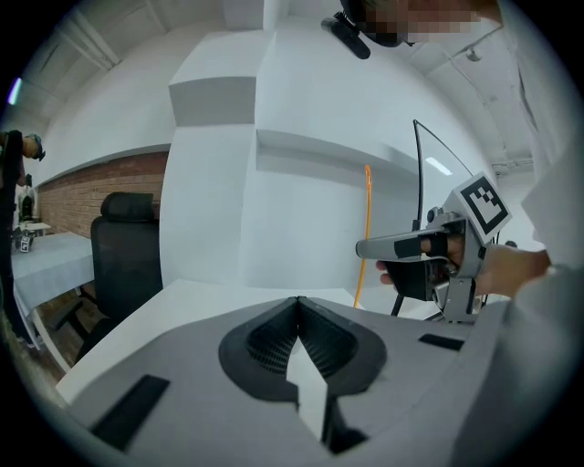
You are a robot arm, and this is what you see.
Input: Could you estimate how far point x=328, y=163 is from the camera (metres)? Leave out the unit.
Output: 0.750
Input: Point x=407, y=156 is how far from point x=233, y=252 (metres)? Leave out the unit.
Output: 1.134
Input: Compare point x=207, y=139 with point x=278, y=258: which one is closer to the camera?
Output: point x=207, y=139
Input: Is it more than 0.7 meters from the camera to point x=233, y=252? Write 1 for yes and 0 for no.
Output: 0
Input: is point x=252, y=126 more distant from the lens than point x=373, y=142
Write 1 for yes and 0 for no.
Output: 0
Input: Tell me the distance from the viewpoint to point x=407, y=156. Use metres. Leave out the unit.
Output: 0.666
